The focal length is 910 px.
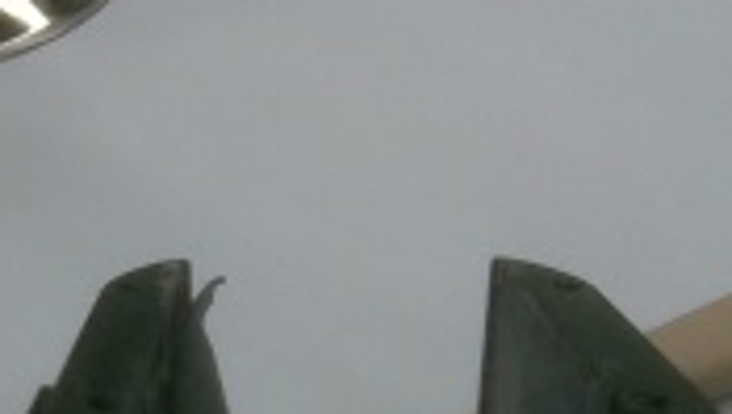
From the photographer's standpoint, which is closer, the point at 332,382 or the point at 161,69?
the point at 332,382

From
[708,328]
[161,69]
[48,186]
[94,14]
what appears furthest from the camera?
[94,14]

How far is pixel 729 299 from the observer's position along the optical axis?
24.0cm

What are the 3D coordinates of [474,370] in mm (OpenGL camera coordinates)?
(29, -44, -248)

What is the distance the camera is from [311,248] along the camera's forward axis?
0.288 meters

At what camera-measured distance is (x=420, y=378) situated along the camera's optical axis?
0.811 feet

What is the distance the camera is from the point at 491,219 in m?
0.292

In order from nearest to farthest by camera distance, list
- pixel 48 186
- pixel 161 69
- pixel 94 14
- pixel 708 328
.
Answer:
pixel 708 328 < pixel 48 186 < pixel 161 69 < pixel 94 14

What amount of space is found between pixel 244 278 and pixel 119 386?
206mm

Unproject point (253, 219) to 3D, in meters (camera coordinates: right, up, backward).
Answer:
(-0.038, -0.004, -0.300)

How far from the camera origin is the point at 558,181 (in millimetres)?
303

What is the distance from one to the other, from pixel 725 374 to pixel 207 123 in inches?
7.83

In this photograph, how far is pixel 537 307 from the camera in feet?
0.291

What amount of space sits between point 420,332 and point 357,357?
0.064 ft

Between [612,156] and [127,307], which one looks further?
[612,156]

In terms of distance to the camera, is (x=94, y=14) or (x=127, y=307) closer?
(x=127, y=307)

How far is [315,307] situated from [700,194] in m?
0.124

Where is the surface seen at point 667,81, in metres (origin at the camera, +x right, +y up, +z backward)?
(0.104, 0.043, -0.336)

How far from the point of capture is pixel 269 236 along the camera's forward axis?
0.960ft

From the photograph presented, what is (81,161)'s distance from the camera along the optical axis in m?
0.330

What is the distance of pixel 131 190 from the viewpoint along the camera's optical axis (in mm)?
316

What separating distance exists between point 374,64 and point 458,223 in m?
0.095

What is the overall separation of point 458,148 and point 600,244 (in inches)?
2.46
